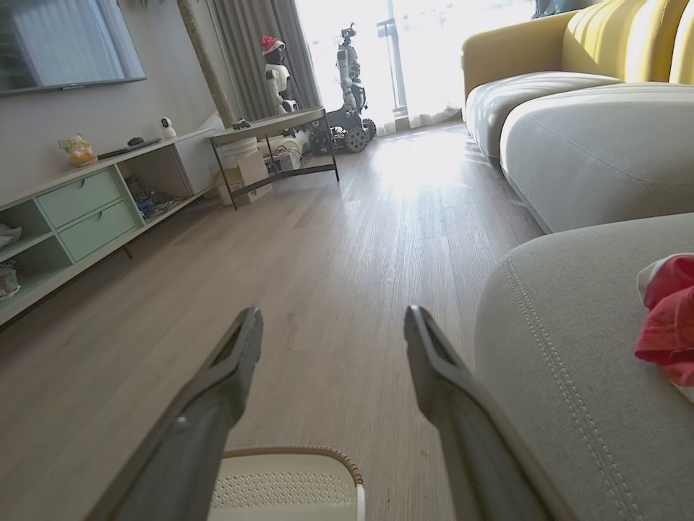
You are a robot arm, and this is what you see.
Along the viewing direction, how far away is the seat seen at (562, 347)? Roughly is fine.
Approximately 0.3 m
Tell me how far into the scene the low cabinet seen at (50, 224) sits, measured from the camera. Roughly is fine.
Approximately 1.3 m
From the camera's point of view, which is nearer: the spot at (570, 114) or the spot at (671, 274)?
The spot at (671, 274)
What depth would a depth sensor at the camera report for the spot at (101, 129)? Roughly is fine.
Approximately 2.0 m
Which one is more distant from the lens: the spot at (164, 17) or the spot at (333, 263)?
The spot at (164, 17)
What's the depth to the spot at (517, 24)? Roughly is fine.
Approximately 2.3 m
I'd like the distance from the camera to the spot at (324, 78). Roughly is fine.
Approximately 3.6 m
